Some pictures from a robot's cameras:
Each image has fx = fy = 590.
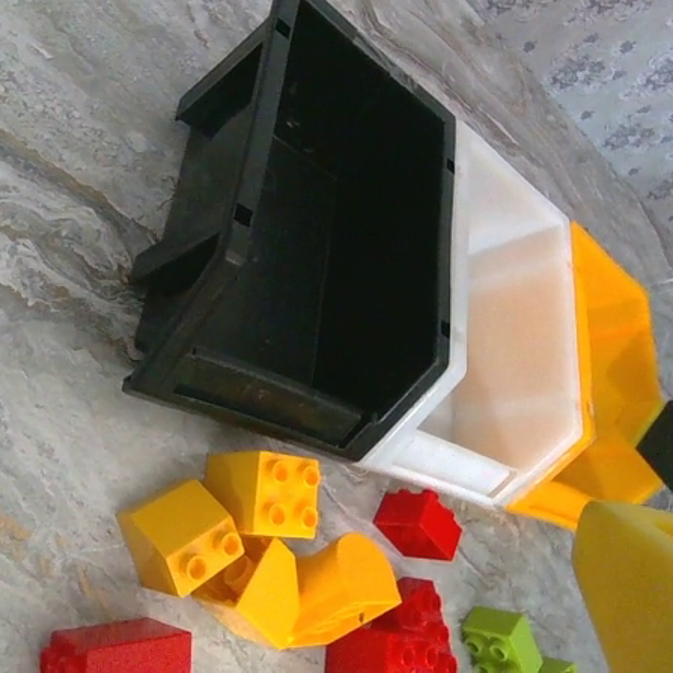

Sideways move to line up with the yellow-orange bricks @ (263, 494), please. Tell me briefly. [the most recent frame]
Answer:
Something like 5 mm to the left.
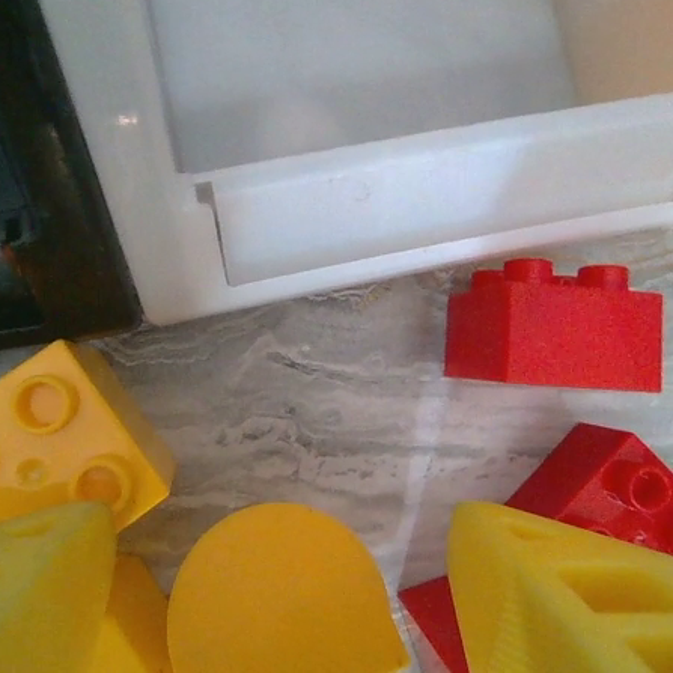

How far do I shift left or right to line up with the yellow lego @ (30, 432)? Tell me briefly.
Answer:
Maybe 40 mm to the left.
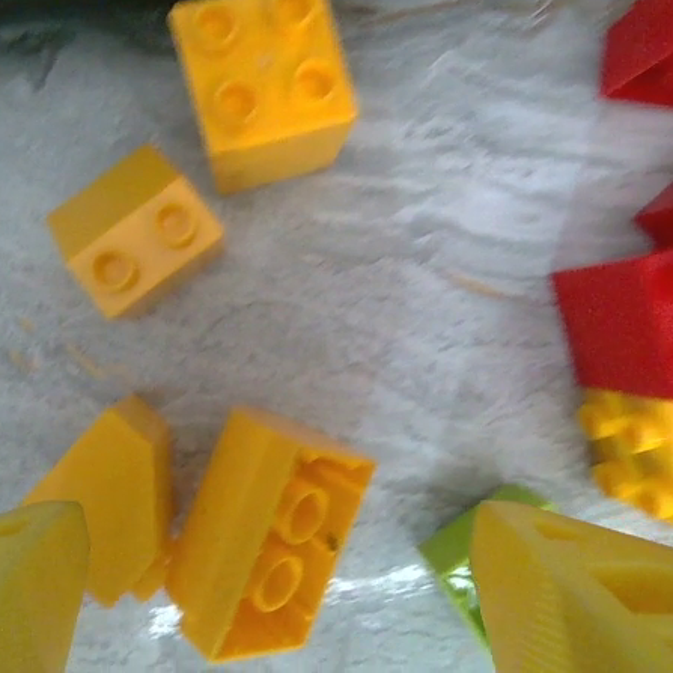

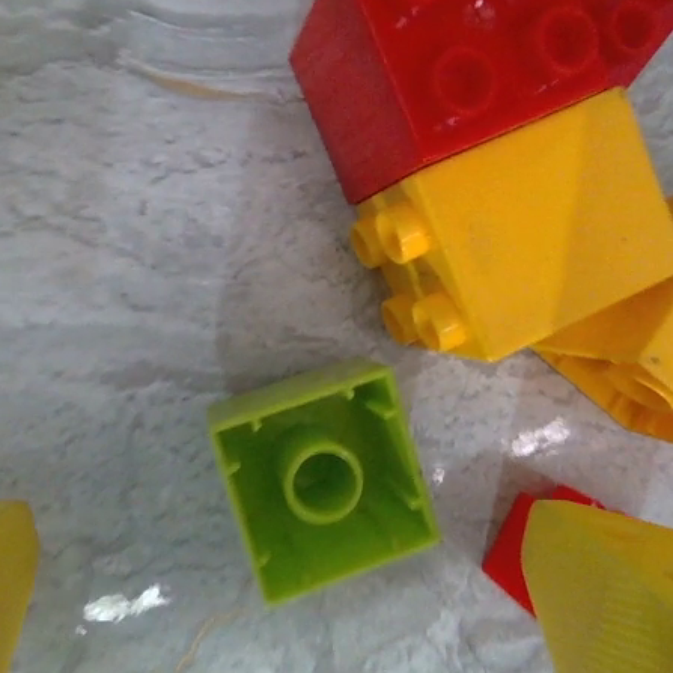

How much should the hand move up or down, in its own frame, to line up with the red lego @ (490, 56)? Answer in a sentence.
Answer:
Move 69 mm up.
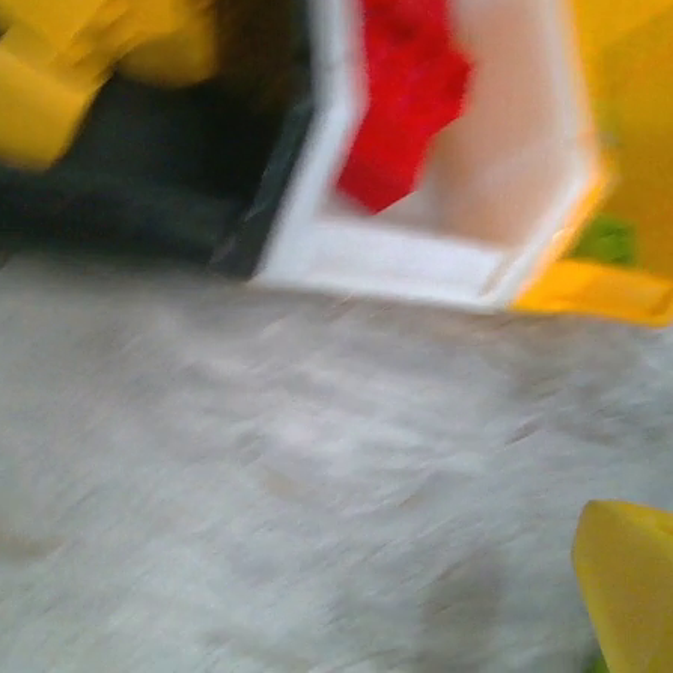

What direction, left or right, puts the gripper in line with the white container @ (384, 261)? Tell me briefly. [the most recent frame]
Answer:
Right!
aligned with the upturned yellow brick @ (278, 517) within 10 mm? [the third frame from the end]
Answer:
no
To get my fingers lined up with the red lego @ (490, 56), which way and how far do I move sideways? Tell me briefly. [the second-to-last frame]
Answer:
Should be 29 mm to the right.
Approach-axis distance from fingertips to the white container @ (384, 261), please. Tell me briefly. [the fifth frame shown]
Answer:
142 mm along the approach axis.
